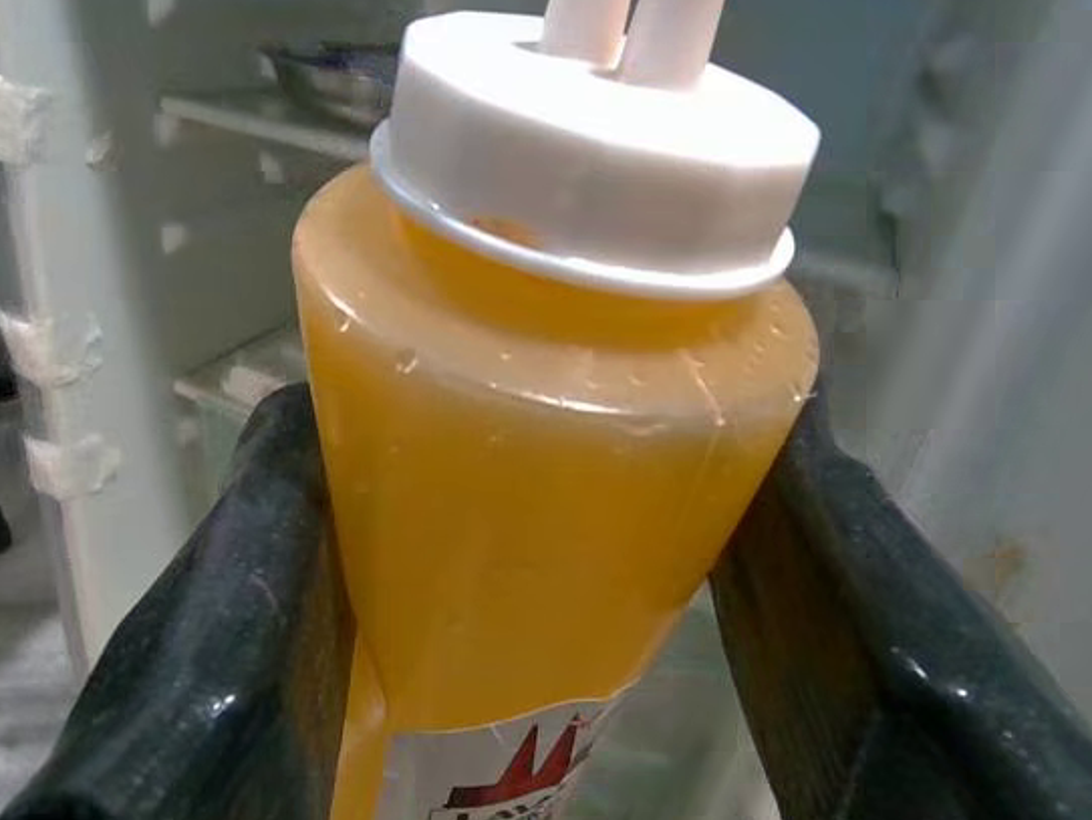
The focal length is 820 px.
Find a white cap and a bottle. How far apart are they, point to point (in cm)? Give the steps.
White cap: at (655, 186), depth: about 5.5 cm
Bottle: at (563, 355), depth: about 5.9 cm
Offset across the image: about 1.3 cm
Depth offset = 5.9 - 5.5 = 0.4 cm
Straight-line distance = sqrt(offset across the image^2 + depth offset^2) = sqrt(1.3^2 + 0.4^2) = 1.4 cm
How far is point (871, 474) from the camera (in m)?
0.071
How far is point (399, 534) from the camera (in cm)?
6.8
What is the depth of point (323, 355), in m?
0.063
